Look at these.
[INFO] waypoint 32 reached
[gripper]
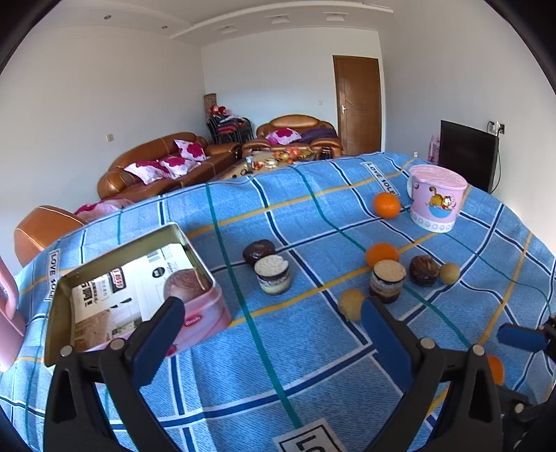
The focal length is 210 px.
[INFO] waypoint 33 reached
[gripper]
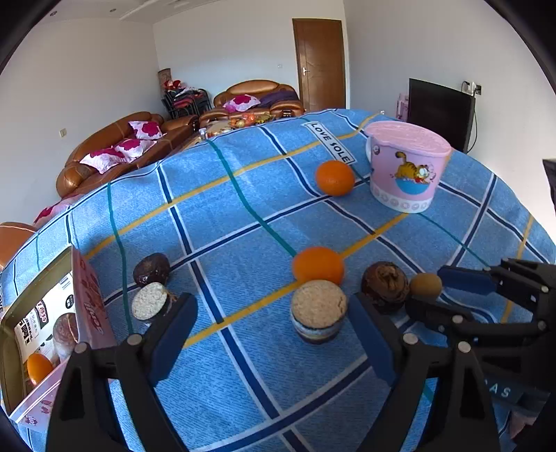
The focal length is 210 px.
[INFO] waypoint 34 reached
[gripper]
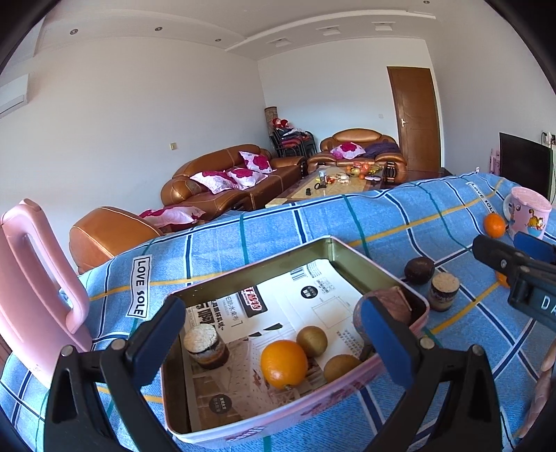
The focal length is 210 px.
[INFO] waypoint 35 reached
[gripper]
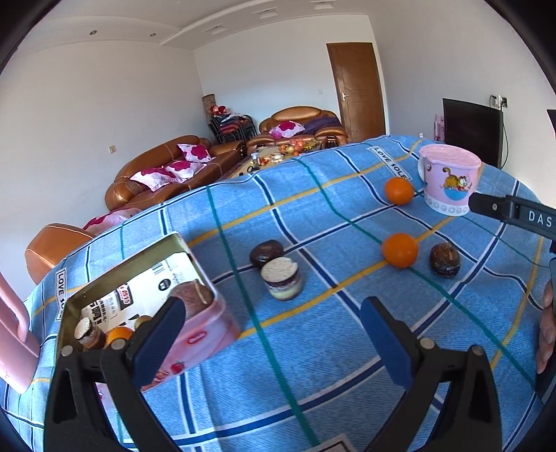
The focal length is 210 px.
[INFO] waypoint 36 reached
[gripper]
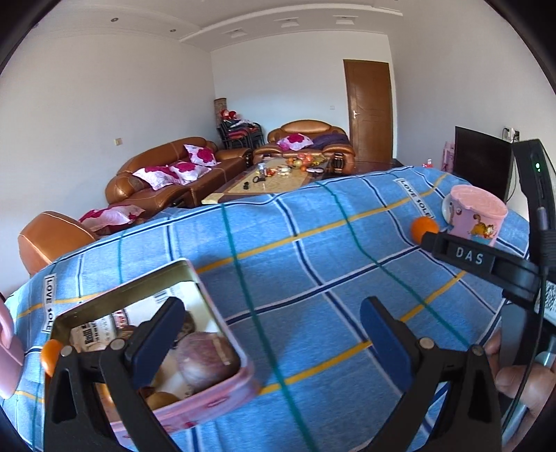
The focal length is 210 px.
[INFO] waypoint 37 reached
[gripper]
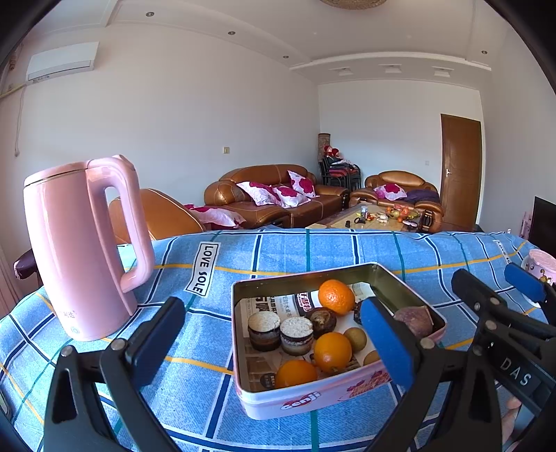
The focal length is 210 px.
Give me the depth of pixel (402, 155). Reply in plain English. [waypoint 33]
166 mm.
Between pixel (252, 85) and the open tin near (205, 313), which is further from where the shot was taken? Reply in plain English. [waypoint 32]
Pixel (252, 85) is the farther one.
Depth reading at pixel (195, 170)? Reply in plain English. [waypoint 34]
Pixel (195, 170) sits about 2265 mm away.
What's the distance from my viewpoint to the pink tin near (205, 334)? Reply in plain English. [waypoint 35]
Roughly 140 mm from the viewpoint.
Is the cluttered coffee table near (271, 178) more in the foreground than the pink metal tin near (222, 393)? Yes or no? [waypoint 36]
No
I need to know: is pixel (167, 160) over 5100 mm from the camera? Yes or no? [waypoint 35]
No
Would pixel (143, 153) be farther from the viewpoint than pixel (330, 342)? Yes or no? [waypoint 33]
Yes
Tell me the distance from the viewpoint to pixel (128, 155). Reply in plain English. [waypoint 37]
Roughly 1635 mm from the viewpoint.
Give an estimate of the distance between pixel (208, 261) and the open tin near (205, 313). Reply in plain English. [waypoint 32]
My estimate is 112 mm.
